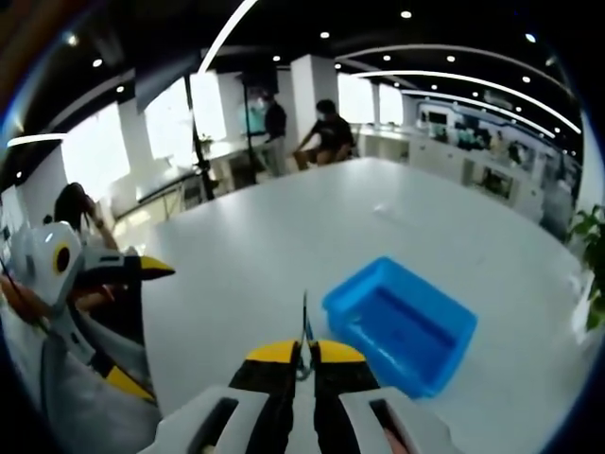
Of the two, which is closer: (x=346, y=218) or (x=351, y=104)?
(x=346, y=218)

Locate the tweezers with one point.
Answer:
[304,327]

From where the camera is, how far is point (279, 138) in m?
2.18

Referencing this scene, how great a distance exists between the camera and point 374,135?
2.72 m

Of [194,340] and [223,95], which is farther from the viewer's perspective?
[223,95]

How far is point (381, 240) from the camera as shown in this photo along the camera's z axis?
15.81 inches

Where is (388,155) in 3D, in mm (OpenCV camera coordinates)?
(1463, -1495, 3038)

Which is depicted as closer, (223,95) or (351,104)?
(223,95)

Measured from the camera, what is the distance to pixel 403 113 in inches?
186.01

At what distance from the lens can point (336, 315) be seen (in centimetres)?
21.2

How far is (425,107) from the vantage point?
401.5 centimetres

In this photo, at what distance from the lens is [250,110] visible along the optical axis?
58.41 inches

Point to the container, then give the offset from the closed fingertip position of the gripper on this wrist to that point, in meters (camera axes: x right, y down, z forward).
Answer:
(401, 327), offset (0.127, 0.055, 0.107)

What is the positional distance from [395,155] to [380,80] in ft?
10.34

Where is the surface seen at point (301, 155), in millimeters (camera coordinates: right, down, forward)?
(-42, -1018, 2221)

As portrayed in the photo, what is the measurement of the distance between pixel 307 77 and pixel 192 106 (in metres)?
3.28

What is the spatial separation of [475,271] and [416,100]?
645.4cm

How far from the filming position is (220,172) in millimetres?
2694

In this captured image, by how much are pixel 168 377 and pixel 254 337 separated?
0.480ft
